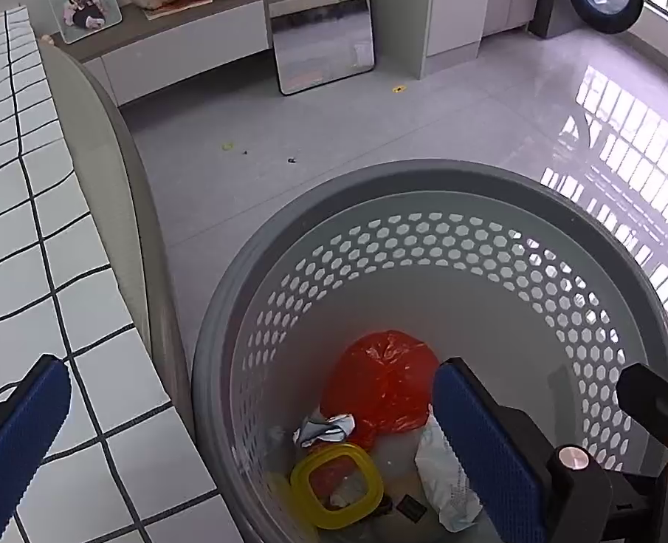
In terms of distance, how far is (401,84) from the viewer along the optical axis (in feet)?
5.170

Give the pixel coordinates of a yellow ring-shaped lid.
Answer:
[337,485]

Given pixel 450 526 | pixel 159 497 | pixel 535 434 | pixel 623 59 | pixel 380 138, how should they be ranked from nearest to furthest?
pixel 535 434 < pixel 159 497 < pixel 450 526 < pixel 380 138 < pixel 623 59

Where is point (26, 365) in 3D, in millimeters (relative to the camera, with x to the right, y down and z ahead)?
(-131, 44, 160)

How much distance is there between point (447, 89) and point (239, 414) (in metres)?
1.626

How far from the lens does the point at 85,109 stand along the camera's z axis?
273mm

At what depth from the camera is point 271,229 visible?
244mm

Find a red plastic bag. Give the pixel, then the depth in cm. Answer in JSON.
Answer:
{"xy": [381, 378], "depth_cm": 37.1}

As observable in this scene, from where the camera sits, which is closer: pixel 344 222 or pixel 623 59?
pixel 344 222

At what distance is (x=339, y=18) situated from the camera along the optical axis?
1.443 meters

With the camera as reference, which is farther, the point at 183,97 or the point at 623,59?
the point at 623,59

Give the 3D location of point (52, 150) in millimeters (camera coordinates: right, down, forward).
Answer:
(-177, -76, 239)

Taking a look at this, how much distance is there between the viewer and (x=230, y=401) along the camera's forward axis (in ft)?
0.668

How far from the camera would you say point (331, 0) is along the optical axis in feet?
4.546

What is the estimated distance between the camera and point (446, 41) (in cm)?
153.8

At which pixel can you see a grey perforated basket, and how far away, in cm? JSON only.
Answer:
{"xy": [437, 190], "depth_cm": 28.5}

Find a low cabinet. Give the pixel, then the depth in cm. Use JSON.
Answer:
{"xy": [178, 42], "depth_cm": 114.9}

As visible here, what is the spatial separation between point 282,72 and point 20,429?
1.550 metres

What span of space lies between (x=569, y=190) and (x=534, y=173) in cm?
13.0

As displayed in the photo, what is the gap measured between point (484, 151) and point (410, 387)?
1189 millimetres

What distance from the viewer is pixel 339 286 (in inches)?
12.82
